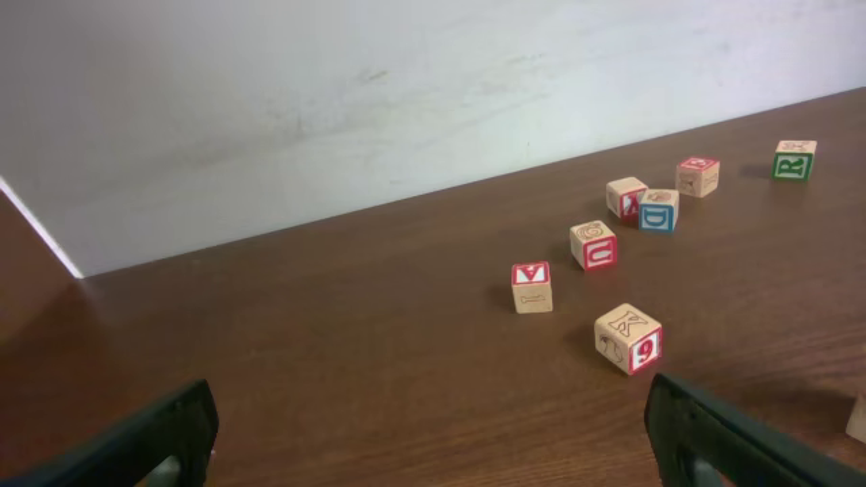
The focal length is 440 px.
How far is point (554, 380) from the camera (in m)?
0.30
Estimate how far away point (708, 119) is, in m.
0.61
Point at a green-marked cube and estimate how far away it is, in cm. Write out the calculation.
Pixel: (794, 150)
Endpoints: (793, 178), (795, 141)
Span in pixels = √((795 − 793)² + (178 − 141)²) = 37 px
True span ≈ 3.8 cm
Depth = focal length × true span ÷ span in pixels = 440 × 3.8 ÷ 37 = 45.2 cm
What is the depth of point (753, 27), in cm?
55.1
